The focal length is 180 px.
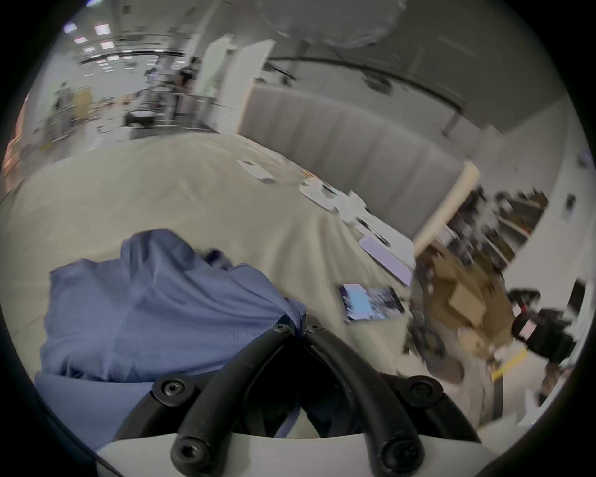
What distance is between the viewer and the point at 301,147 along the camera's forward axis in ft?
2.245

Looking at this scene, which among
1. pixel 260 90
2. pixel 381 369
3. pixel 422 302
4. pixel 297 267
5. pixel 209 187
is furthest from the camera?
pixel 422 302

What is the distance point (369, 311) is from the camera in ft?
0.843

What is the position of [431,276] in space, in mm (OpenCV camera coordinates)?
(1205, 334, 1284)

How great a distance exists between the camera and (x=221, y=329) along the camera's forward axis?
0.139 meters

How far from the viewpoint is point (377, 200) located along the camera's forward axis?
0.585 metres

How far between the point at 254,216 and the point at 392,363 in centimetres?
36.2

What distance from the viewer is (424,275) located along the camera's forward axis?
4.656 ft

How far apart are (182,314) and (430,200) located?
0.676 metres

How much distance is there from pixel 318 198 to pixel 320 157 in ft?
0.838

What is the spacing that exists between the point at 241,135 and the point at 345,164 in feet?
2.104

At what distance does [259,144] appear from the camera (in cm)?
80.4

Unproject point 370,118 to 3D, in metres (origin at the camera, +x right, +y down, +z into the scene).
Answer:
(0.254, -0.425, 0.494)

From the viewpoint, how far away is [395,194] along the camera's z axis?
0.540 metres

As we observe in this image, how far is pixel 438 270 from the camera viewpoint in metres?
1.097

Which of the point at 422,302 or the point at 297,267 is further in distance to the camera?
the point at 422,302

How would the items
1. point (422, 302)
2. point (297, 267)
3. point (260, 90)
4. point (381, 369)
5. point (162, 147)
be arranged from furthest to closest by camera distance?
1. point (422, 302)
2. point (260, 90)
3. point (162, 147)
4. point (297, 267)
5. point (381, 369)

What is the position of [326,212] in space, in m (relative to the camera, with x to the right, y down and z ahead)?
(0.080, -0.076, 0.490)

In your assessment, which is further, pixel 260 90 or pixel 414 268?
pixel 260 90

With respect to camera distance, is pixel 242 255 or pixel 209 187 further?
pixel 209 187

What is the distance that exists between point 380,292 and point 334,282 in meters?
0.098

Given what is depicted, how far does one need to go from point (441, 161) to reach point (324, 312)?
0.583 meters

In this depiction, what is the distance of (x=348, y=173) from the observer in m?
0.613
